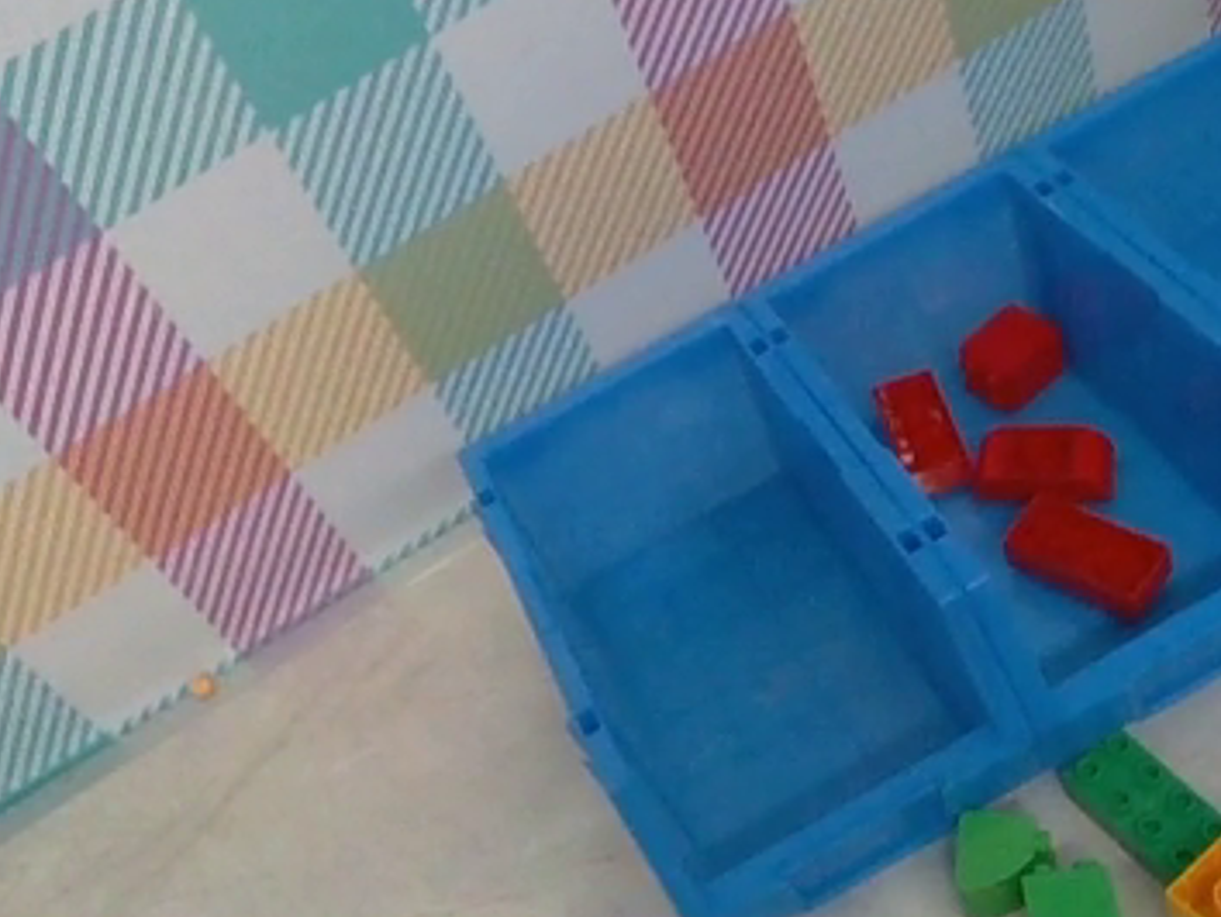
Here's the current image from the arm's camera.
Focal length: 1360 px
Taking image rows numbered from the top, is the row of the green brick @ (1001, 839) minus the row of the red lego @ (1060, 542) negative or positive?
positive
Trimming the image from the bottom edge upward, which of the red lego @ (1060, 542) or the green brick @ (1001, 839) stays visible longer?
the red lego
